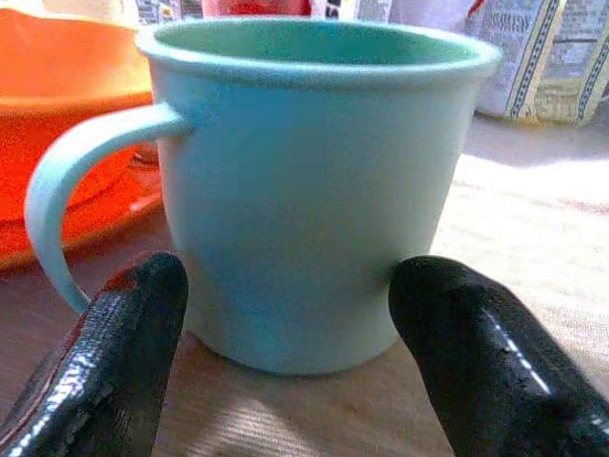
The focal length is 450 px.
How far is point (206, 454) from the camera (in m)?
0.100
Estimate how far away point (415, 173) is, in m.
0.090
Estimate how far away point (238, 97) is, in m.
0.079
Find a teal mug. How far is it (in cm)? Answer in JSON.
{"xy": [308, 135], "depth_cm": 8.0}
